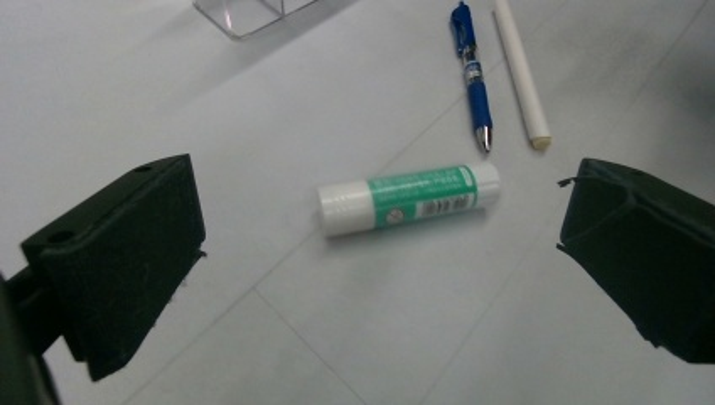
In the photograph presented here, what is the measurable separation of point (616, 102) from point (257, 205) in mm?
264

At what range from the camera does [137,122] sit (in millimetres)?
219

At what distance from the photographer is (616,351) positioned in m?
0.181

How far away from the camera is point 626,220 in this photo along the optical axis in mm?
70

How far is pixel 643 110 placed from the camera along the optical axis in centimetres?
26.4

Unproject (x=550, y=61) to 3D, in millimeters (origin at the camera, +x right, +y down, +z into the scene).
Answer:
(148, -109, 280)

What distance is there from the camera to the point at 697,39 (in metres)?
0.309

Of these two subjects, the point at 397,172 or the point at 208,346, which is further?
the point at 397,172

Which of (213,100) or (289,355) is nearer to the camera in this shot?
(289,355)

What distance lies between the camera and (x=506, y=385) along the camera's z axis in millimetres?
168

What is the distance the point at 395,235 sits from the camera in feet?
0.654

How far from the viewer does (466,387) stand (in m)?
0.167

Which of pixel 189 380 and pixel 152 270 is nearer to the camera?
pixel 152 270

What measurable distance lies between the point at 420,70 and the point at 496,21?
9.2 centimetres

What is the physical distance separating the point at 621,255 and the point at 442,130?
0.175 meters

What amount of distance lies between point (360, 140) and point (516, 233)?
10.7 centimetres

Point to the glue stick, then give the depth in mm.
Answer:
(408, 198), 184 mm

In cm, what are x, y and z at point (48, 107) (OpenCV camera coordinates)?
(-18.6, -5.8, 21.8)
